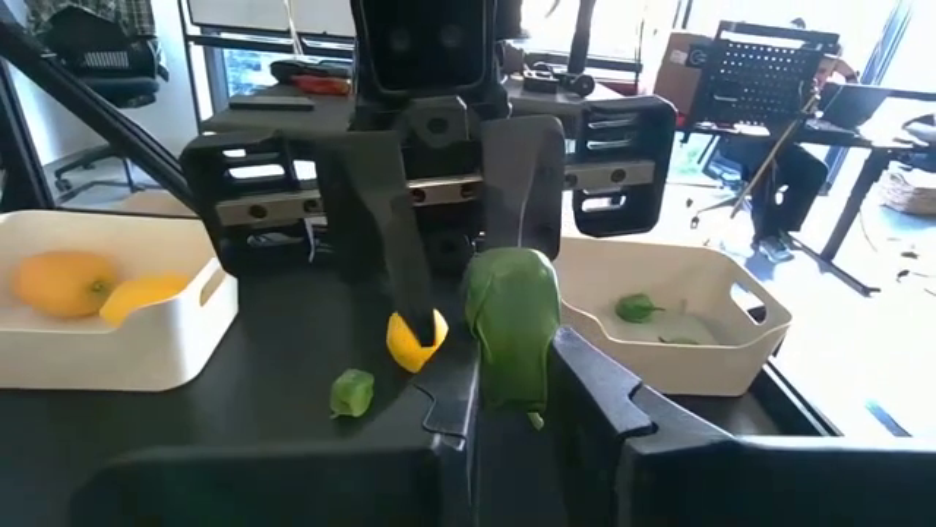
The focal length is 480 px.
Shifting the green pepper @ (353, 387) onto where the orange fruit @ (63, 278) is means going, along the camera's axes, 10 in left, 3 in up and 1 in forward.
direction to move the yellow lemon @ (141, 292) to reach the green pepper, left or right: right
